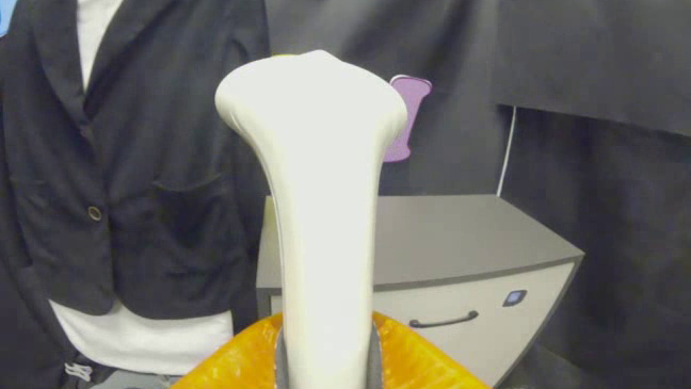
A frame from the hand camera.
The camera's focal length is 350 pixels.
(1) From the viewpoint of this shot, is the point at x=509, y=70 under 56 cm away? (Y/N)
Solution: N.
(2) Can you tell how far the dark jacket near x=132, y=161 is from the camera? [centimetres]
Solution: 38.6
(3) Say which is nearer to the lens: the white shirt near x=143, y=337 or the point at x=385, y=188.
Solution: white shirt near x=143, y=337
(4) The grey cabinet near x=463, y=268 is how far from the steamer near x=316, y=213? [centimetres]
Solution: 40.7
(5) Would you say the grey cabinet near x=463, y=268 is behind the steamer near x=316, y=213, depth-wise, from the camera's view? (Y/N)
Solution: Y.
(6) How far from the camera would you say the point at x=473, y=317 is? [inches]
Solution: 19.3
